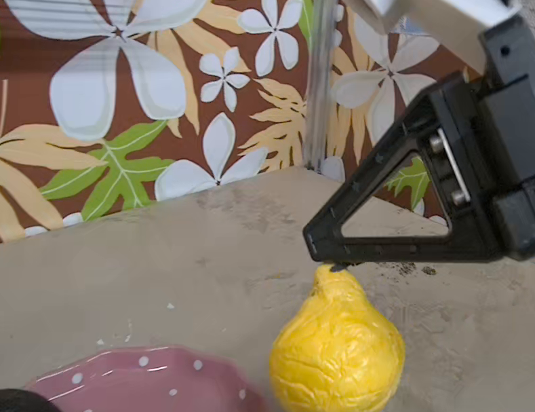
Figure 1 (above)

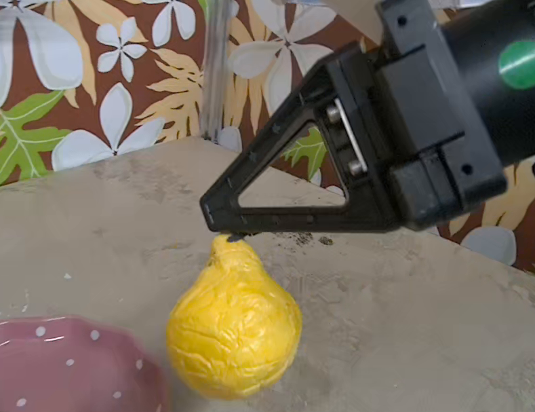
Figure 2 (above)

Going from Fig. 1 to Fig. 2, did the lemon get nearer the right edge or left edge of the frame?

left edge

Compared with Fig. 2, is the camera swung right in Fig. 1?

no

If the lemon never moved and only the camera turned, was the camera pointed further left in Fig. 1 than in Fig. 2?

yes

